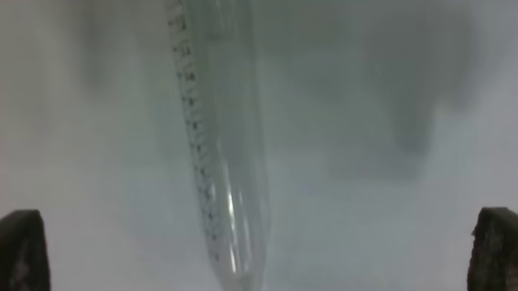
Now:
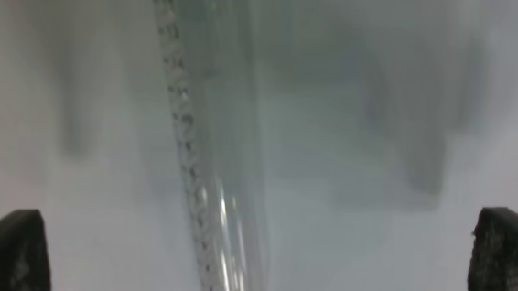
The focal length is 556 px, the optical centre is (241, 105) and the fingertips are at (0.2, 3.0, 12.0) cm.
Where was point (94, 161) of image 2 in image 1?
[103, 117]
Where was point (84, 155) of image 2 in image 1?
[94, 109]
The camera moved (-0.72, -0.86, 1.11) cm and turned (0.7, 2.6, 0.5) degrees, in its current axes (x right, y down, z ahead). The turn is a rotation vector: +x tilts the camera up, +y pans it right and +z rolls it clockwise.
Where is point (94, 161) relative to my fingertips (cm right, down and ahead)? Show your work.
Same point in image 1: (103, 117)
Lens distortion: small
With the camera's turn undone = (103, 117) rotated by (-0.7, -2.6, -0.5) degrees = (76, 125)
Shift in y = 125 − 161 = -36 px
Pixels from centre = 125 − 105 = 20 px
Depth = (focal length × move down − pixels from centre × move ahead) / shift = (556 × (-0.86) − 20 × 1.11) / (-36) = (-478.16 − 22.2) / (-36) = -500.36 / (-36) = 13.9 cm
Right of the camera = (x − centre x) × depth / focal length = (94 − 241) × 13.9 / 556 = -3.7 cm
Down from the camera = (y − centre y) × depth / focal length = (161 − 105) × 13.9 / 556 = 1.4 cm
Offset = (right, down, depth) − fingertips = (-3.7, 1.4, 13.9) − (0.2, 3.0, 12.0) = (-3.9, -1.6, 1.9) cm
If I closed now, would that point be between the fingertips? no
